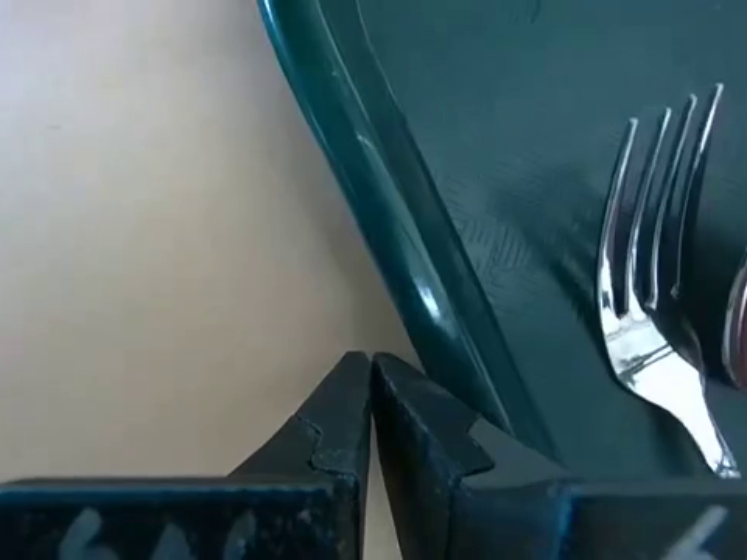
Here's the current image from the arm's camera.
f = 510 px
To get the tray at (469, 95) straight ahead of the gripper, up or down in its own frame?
up
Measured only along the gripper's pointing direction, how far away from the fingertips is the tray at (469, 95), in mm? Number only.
37
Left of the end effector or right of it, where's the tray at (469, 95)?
right
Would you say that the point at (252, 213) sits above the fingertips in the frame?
yes
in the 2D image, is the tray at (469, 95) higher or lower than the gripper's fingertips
higher
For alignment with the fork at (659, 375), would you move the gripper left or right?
right
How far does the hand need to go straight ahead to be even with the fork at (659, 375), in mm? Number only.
22
